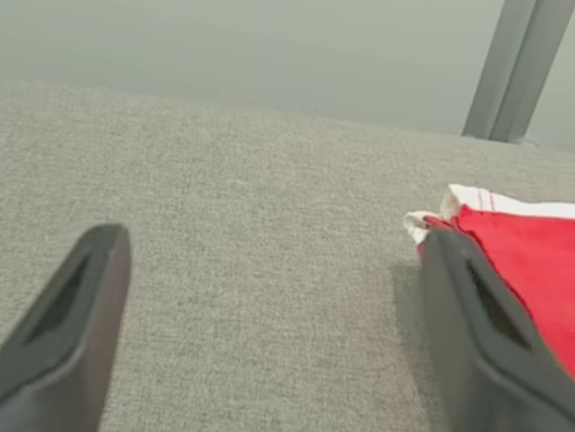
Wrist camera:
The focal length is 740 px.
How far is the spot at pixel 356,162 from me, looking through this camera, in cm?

Depth: 41.1 cm.

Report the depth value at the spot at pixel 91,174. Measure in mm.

Somewhere near 349 mm.

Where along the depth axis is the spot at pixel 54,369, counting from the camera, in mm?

77 mm or so.

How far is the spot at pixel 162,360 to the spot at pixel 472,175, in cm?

Just about 23.8 cm.

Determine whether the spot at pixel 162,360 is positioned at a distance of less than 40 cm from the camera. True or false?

True

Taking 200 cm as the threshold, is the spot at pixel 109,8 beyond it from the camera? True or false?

False

